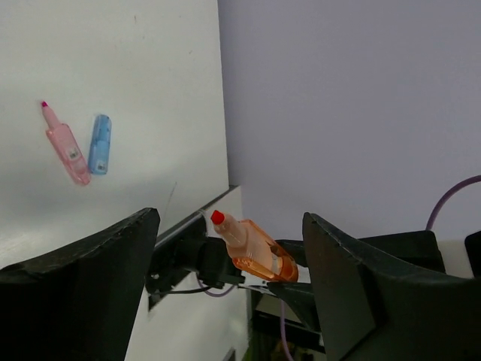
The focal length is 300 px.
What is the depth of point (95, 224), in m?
0.427
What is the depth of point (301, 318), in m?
0.223
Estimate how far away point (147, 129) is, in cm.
50.3
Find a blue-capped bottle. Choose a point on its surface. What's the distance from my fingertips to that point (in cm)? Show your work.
Where the fingertips would meet: pixel (228, 216), depth ≈ 14.9 cm
Blue-capped bottle: pixel (102, 127), depth ≈ 41.3 cm
Ahead = object depth - fingertip depth = 41.3 - 14.9 = 26.4 cm
Right of the fingertips ≈ -18.8 cm
Down from the fingertips ≈ -9.5 cm
Total distance = sqrt(ahead^2 + right^2 + down^2) = sqrt(26.4^2 + (-18.8)^2 + (-9.5)^2) = 33.8 cm
